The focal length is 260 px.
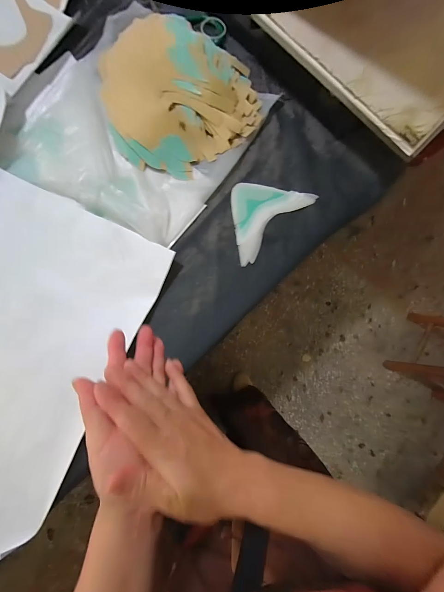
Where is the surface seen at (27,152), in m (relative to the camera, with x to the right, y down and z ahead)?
(-0.357, -0.263, 0.483)

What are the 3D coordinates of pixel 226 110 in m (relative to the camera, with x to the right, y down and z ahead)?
(0.008, -0.354, 0.503)

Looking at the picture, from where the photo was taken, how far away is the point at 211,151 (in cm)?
51.8

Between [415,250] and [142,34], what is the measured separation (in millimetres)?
1514

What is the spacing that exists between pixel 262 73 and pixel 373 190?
335 millimetres

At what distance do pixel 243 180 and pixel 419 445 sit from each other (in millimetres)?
1464

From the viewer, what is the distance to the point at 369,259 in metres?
1.34

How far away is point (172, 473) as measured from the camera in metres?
0.23

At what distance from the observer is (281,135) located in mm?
531

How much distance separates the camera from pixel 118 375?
260mm

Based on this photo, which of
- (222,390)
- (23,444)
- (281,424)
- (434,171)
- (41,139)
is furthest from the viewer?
(434,171)

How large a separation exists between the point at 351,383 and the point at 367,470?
0.38m

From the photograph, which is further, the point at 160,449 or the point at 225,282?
the point at 225,282

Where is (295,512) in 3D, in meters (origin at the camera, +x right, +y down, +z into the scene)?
(0.067, 0.198, 0.241)

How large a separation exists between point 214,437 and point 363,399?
1245 millimetres

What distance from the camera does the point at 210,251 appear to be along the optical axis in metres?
0.50

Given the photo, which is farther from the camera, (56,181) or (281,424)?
(281,424)

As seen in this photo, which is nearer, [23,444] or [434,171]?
[23,444]

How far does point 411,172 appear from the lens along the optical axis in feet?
4.37

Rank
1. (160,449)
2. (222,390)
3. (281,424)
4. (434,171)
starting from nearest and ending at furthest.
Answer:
(160,449) < (281,424) < (222,390) < (434,171)

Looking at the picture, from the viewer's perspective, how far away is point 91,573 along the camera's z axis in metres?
0.23

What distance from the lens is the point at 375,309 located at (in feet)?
4.25

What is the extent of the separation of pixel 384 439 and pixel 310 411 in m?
0.37
